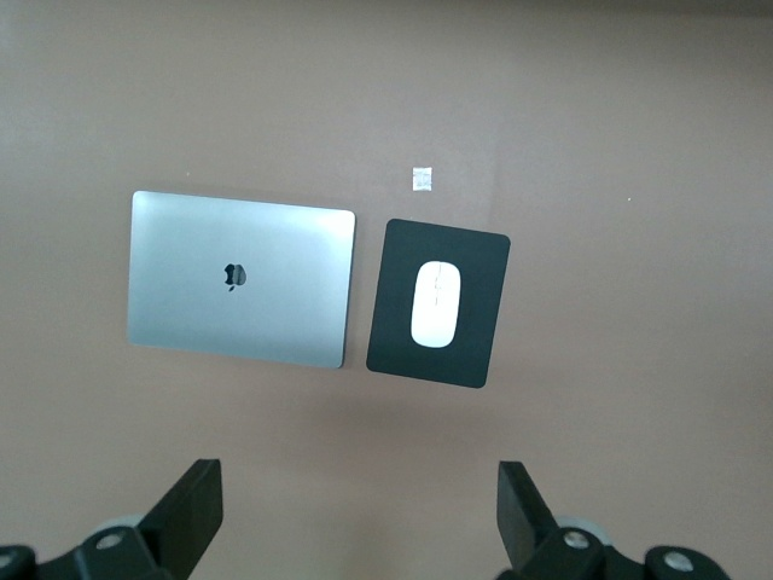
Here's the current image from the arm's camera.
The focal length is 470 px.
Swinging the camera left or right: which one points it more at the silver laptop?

Left.

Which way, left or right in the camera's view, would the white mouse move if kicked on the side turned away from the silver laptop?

Left.

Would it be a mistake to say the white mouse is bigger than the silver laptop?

Yes.

